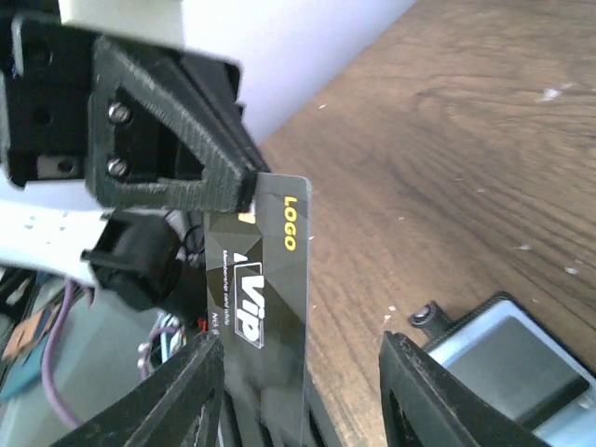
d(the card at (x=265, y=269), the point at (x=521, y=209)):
254 mm
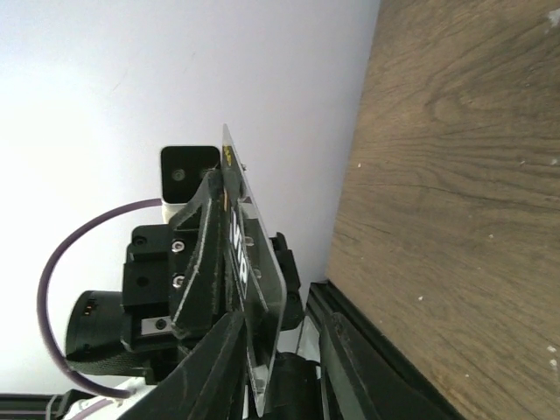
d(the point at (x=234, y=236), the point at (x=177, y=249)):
71 mm
